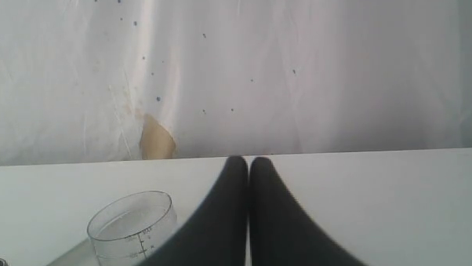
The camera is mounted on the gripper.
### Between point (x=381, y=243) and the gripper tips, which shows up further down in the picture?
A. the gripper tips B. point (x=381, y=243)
B.

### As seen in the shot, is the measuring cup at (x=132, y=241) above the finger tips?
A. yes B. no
B.

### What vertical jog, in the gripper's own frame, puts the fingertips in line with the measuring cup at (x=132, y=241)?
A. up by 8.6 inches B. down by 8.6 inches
B.

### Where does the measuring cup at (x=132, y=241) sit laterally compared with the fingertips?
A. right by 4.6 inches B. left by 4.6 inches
B.

